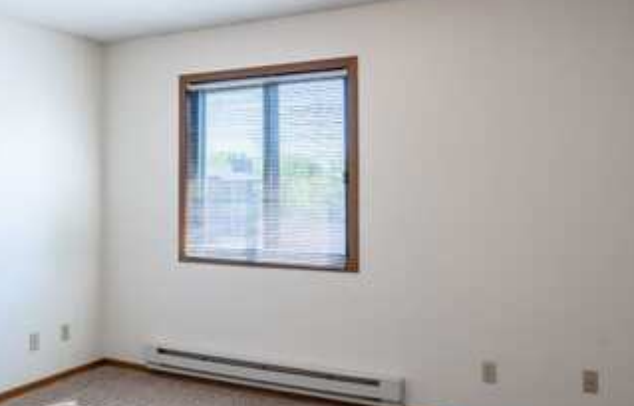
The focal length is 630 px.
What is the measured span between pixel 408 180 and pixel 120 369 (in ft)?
8.62

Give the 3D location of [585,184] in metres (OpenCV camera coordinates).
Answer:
(1.41, -0.11, 3.64)

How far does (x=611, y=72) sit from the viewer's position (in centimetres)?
358

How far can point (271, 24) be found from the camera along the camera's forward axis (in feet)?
14.2

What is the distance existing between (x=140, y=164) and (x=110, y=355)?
1536mm

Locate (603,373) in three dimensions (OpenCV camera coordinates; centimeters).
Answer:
(148, 89, 362)

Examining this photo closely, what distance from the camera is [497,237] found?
149 inches

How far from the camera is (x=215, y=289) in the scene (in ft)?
14.8

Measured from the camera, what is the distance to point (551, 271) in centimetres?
370

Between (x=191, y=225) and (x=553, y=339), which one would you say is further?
(x=191, y=225)

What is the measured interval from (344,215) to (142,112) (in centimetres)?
181

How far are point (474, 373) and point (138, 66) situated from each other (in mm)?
3193

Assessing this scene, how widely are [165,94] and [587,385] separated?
3.28 meters

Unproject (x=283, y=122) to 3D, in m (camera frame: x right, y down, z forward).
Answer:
(-0.25, -0.56, 4.35)

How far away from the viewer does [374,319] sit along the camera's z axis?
4.05m

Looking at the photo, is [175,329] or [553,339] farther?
[175,329]

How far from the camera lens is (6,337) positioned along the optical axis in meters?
4.02

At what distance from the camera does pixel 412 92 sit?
396cm

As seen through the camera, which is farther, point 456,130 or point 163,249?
point 163,249

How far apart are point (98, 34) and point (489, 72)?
281cm

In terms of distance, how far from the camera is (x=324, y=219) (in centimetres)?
422
